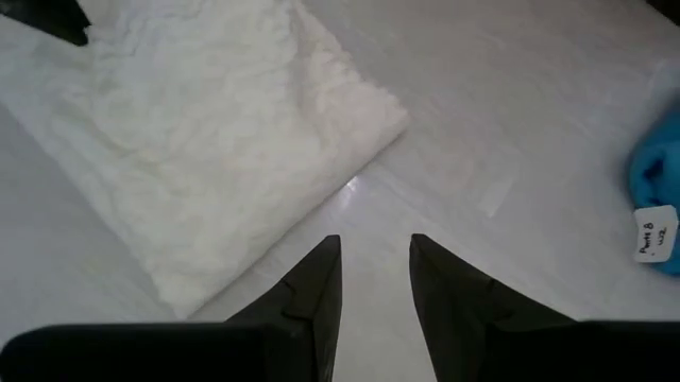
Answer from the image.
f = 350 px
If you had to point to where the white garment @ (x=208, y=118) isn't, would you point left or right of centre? Right
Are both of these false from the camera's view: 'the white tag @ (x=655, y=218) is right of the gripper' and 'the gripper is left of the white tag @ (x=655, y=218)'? No
